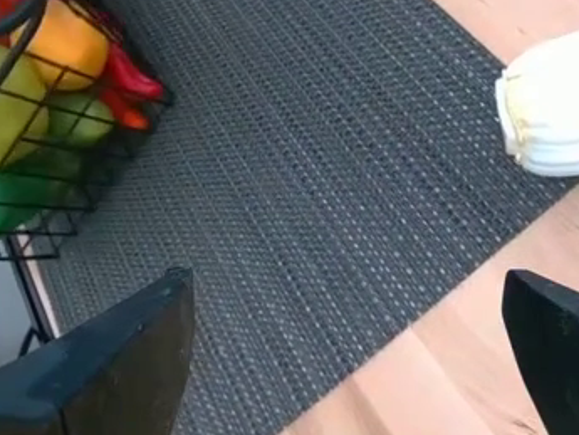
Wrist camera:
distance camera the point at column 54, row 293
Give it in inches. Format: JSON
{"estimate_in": 17.6}
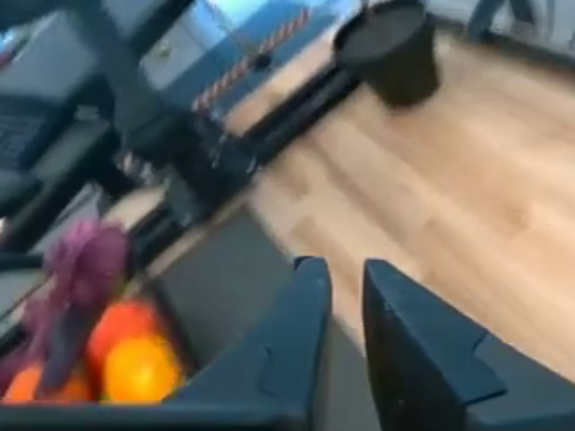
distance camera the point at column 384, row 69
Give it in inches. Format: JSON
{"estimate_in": 25.4}
